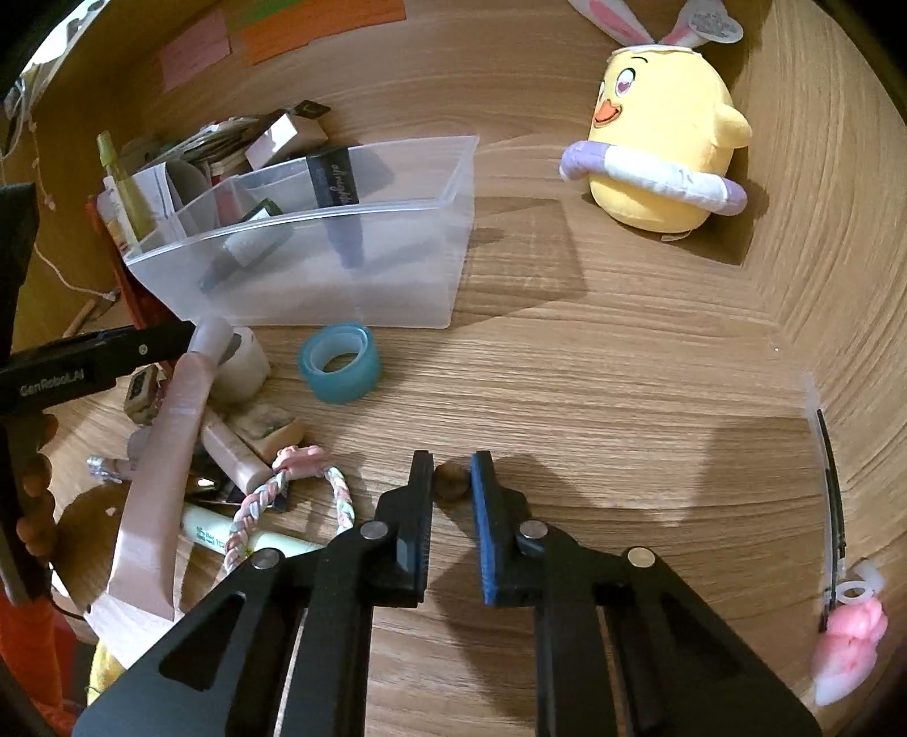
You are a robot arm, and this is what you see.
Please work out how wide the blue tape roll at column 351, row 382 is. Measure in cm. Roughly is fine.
4 centimeters

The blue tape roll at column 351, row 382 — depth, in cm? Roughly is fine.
15 centimeters

